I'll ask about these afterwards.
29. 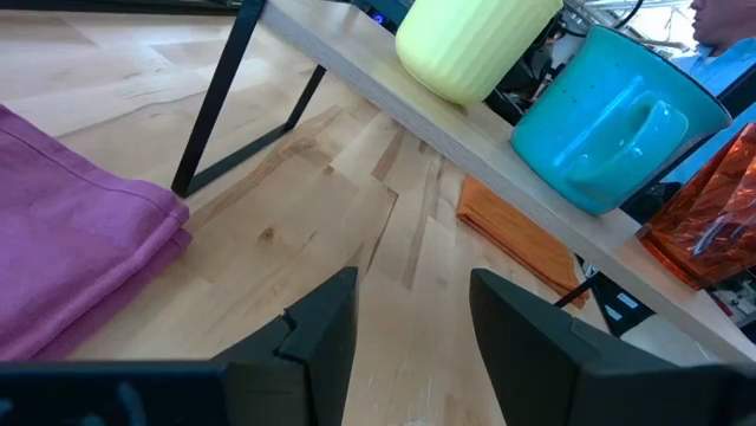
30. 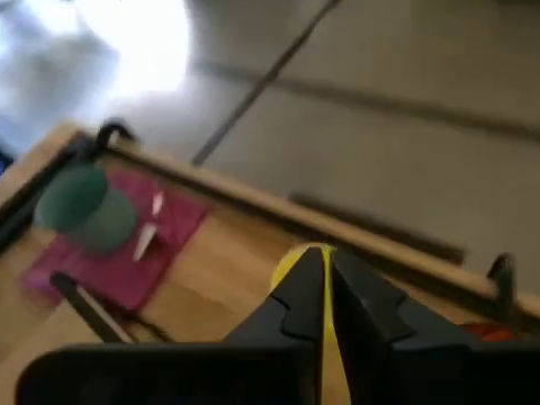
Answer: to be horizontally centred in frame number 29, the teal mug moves left.
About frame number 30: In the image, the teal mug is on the left.
